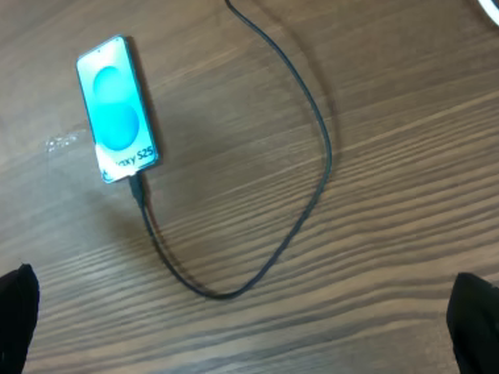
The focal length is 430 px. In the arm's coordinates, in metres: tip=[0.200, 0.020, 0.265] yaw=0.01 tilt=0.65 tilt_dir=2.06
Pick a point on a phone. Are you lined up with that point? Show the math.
Phone: at (123, 136)
Spot straight below the gripper: (355, 221)
Gap right in the picture ~ -0.228 m
Gap up in the picture ~ 0.080 m
Picture right, in the arm's axes = (cos(yaw), sin(yaw)) = (cos(0.01), sin(0.01)) = (1.000, 0.010)
Picture up, in the arm's axes = (-sin(yaw), cos(yaw)) = (-0.010, 1.000)
Move = gap right * picture right + gap up * picture up = -0.228 * (1.000, 0.010) + 0.080 * (-0.010, 1.000) = (-0.229, 0.078) m
Goal = tip + move = (0.200, 0.020) + (-0.229, 0.078) = (-0.029, 0.098) m
Distance to move = sqrt((-0.229)**2 + 0.078**2) = 0.242 m
Lined up (within 0.02 m)? 0.242 >= 0.02, so no
